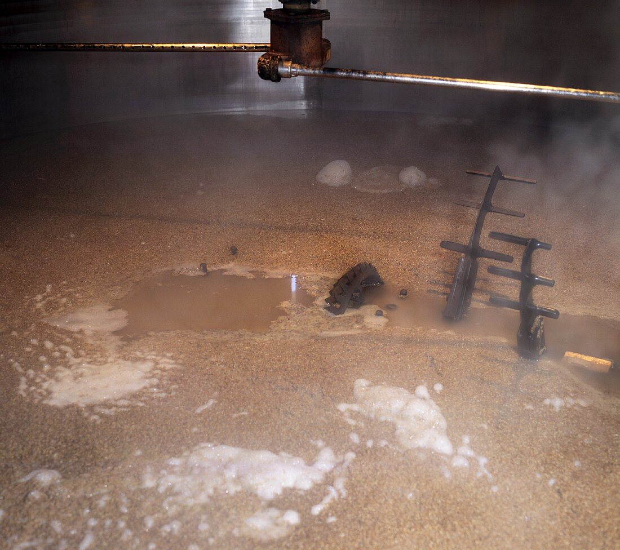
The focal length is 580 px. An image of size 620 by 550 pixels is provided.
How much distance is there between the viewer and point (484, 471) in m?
1.82

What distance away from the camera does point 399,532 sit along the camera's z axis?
1.63 m

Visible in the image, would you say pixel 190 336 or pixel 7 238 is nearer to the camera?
pixel 190 336

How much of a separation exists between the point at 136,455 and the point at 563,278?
226cm

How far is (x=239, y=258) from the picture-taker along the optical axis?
3.19 metres

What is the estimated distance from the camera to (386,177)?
427 centimetres

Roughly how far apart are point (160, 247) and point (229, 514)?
1.94 m

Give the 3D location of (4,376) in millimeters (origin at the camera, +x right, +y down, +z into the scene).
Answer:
(-1164, 387, 2193)

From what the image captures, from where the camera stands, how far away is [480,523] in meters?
1.66

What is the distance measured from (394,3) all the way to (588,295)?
13.7 ft

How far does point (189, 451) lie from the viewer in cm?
186

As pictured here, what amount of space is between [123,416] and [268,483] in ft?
1.95

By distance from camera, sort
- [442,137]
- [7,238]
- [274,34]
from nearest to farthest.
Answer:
[274,34], [7,238], [442,137]

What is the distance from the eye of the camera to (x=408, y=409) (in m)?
2.04

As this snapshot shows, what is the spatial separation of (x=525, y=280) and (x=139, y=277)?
6.12 feet

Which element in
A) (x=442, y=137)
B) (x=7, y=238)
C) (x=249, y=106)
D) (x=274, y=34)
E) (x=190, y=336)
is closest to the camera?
(x=274, y=34)

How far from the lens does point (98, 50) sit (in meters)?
2.23

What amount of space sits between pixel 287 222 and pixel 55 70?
315 cm

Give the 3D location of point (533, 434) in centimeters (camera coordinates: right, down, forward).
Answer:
(76, 54, 196)

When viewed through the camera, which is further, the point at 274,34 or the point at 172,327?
the point at 172,327

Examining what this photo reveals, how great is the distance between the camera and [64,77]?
534cm

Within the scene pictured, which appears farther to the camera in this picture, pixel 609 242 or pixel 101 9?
pixel 101 9

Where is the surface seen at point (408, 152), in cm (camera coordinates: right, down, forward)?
(83, -103, 484)
